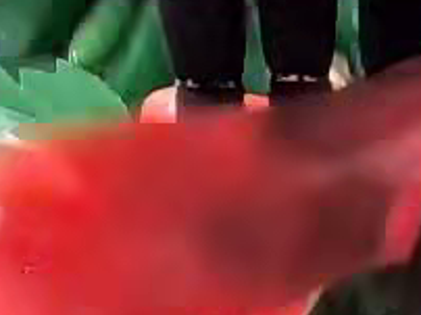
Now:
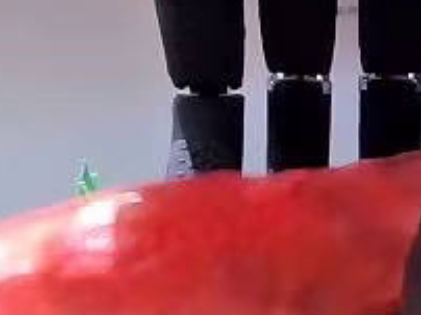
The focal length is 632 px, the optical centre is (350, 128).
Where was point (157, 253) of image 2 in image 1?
moved
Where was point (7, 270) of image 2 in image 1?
moved
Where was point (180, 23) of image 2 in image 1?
on the gripper
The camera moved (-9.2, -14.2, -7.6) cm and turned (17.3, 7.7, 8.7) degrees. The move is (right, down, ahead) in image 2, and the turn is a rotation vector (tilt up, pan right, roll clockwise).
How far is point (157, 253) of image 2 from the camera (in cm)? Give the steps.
In image 1: it moved, so can't triangulate
Depth by eye ~ 8.8 cm
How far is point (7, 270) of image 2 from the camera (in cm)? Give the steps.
In image 1: it moved, so can't triangulate
Depth by eye ~ 8.6 cm
